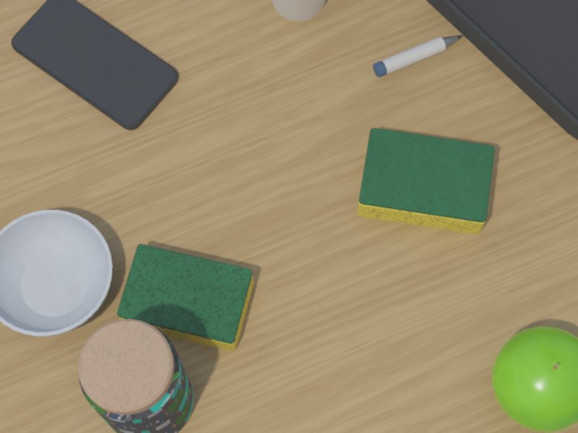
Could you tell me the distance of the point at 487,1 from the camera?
1.09 meters

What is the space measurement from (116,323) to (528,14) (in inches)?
19.47

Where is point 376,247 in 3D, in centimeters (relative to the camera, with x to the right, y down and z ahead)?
(7.6, 2.7, 101.8)

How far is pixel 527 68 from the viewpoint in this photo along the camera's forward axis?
1.07 m

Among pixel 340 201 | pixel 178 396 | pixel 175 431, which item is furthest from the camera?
pixel 340 201

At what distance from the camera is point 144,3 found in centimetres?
110.4

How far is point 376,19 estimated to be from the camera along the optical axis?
1.09 m

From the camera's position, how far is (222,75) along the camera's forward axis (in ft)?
3.53

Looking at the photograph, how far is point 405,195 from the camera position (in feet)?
3.26

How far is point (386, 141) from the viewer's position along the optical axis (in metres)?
1.01

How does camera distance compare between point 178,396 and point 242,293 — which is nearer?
point 178,396

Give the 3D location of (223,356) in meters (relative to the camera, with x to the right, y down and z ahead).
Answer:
(-0.055, 0.117, 0.987)

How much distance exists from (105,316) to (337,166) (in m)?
0.24

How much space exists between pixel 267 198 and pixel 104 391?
26.5 centimetres

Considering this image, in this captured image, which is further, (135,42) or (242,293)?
(135,42)

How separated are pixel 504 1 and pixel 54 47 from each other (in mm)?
418

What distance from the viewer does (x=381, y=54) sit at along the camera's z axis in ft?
3.55
